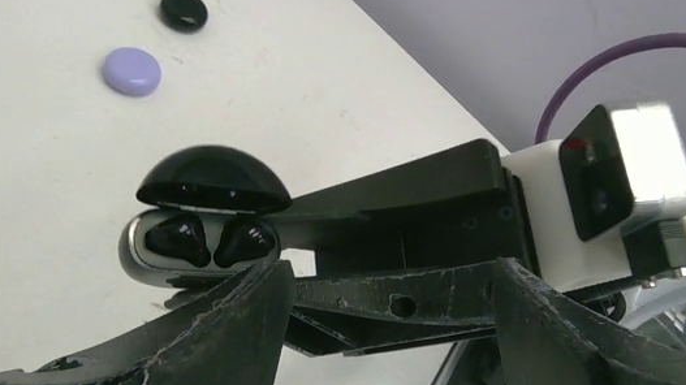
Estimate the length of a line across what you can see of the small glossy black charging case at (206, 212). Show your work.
True size ≈ 4.6 cm
Edge pixels: (190, 288), (222, 146)
Size in pixels = √((222 − 190)² + (288 − 146)²) = 146 px
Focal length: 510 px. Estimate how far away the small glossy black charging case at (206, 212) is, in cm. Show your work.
Depth = focal length × true size / size in pixels = 510 × 4.6 / 146 = 16.1 cm
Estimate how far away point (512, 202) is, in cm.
19.4
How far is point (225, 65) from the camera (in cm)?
55.3
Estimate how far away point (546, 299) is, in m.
0.106
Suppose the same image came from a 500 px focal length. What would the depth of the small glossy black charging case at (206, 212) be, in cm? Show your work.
Depth = focal length × true size / size in pixels = 500 × 4.6 / 146 = 15.8 cm
